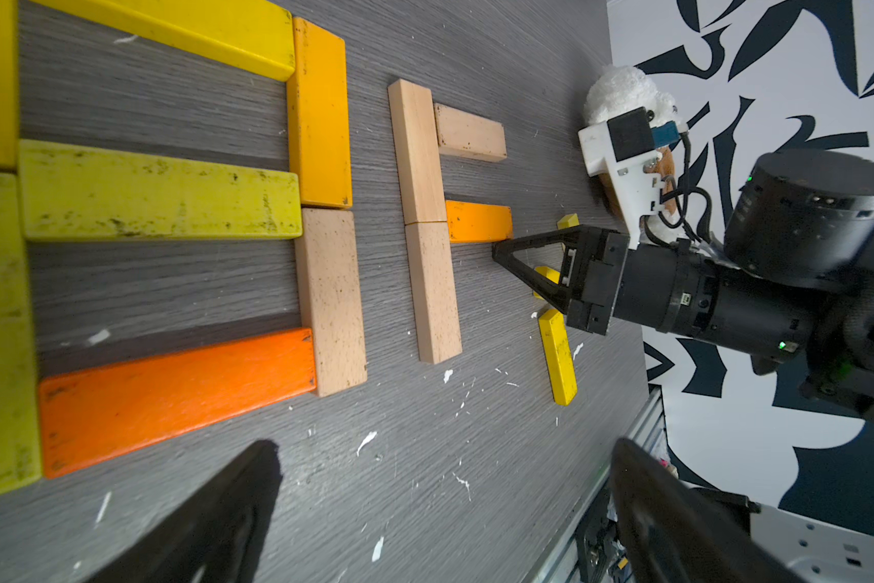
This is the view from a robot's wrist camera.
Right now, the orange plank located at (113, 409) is 113 mm from the gripper tips.
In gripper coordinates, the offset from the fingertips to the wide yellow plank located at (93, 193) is 118 mm to the left, 56 mm up and 54 mm forward.
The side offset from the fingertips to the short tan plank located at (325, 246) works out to 57 mm to the left.
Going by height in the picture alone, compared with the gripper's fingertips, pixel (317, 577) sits lower.
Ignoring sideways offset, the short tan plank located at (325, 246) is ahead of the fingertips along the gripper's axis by 102 mm.
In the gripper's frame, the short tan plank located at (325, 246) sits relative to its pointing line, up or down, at 16 mm up.
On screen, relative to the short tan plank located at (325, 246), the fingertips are lower.
